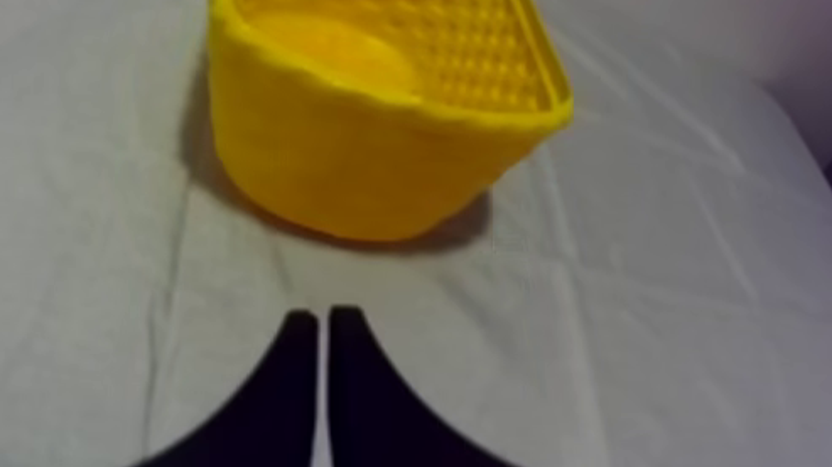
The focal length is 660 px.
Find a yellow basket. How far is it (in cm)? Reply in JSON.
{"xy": [395, 63], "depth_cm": 43.9}
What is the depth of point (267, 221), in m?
0.32
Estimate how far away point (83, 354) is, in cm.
24.1
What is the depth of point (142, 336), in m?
0.26
